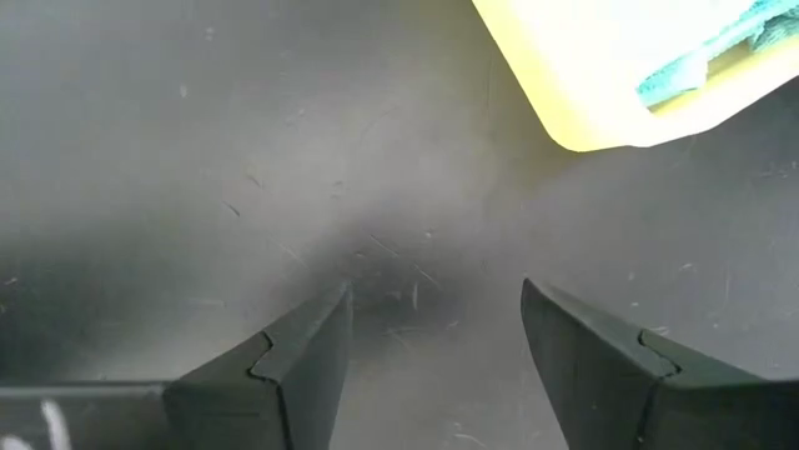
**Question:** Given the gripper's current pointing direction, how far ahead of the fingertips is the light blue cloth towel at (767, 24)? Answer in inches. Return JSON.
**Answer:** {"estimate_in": 3.7}

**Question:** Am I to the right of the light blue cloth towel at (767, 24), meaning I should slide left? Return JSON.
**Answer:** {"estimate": false}

